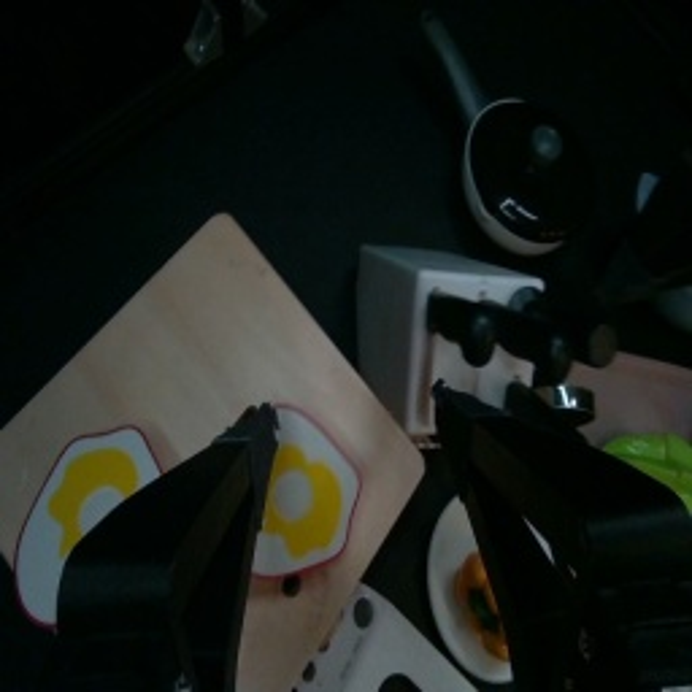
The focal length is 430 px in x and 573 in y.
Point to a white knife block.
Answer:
[393,325]

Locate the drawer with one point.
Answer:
[204,382]

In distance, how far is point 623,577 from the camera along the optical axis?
72 millimetres

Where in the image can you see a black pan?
(514,171)

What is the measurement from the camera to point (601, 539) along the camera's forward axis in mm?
72

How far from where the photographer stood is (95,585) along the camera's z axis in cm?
7.0
